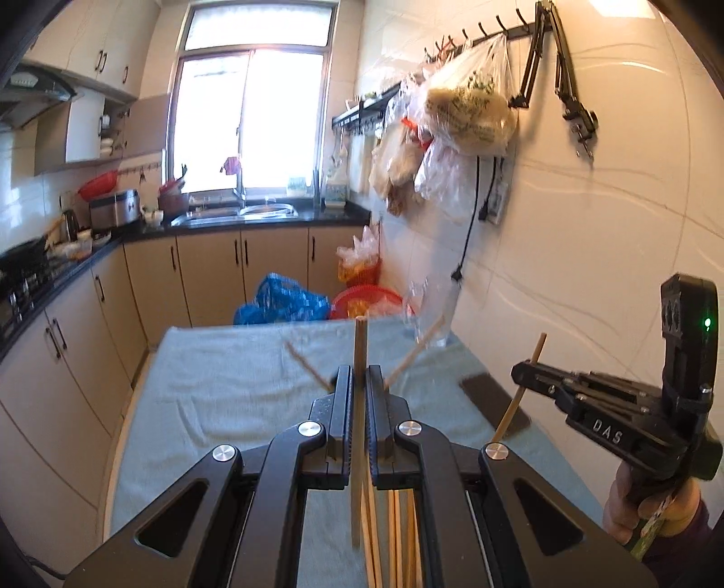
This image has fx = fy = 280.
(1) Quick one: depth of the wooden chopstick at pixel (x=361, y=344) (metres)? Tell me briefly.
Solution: Around 0.120 m.
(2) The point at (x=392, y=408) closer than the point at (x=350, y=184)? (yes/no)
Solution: yes
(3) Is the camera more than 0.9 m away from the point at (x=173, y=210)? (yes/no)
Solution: yes
